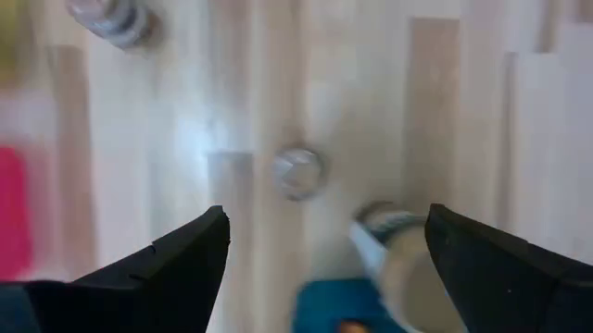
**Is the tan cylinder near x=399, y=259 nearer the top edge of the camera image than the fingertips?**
No.

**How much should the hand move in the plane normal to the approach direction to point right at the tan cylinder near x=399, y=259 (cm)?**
It's 4.4 cm to the right and 4.6 cm down in the gripper's frame.

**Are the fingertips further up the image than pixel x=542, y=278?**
Yes.

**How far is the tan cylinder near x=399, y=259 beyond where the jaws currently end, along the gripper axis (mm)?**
40 mm or so.

